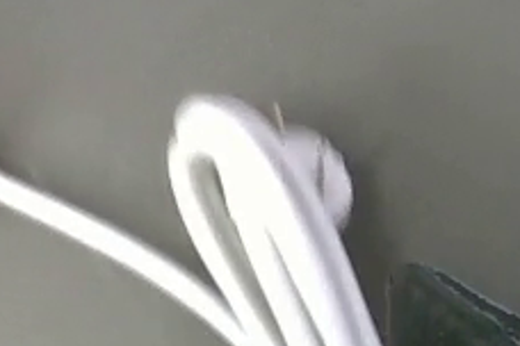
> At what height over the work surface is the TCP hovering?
approx. 11.9 cm
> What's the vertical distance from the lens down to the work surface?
approx. 25.1 cm
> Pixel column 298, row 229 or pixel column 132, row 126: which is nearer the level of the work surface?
pixel column 132, row 126
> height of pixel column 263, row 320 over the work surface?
approx. 2.2 cm
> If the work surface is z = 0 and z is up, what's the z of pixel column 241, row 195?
approx. 3.2 cm
